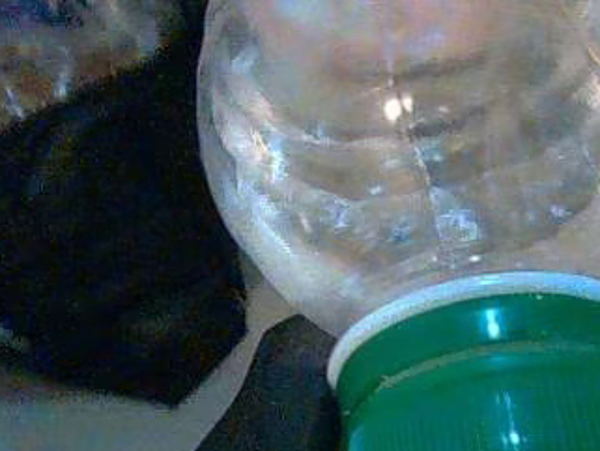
[INFO] direct distance the surface at <554, 148>–the green cap at <507, 446>: 1.5 in
[INFO] the green cap at <507, 446> distance to camera: 2.2 in
[INFO] range to the surface at <524, 386>: 2.3 in
[INFO] the surface at <228, 332> observed depth: 33.8 in
[INFO] range the surface at <477, 296> to the surface at <524, 386>: 0.4 in
